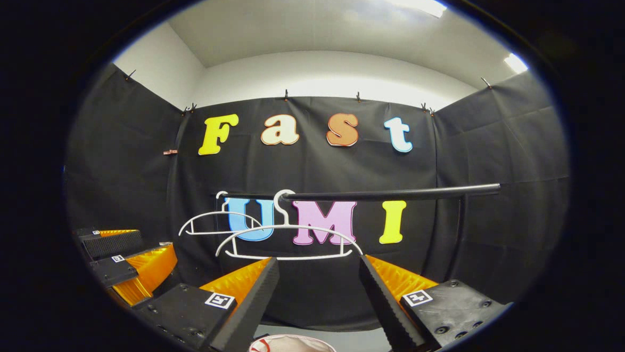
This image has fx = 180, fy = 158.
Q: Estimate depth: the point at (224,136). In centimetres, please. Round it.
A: 97 centimeters.
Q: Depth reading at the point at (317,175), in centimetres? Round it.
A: 96 centimeters.
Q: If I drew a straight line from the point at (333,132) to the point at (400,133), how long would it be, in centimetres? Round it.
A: 48 centimeters.
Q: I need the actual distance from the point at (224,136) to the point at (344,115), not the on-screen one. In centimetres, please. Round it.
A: 80 centimeters.
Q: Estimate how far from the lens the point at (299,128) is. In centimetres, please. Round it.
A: 102 centimeters.
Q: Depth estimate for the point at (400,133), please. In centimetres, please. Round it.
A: 103 centimeters.
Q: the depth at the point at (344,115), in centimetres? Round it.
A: 105 centimeters.
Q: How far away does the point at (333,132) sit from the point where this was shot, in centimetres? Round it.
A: 102 centimeters.
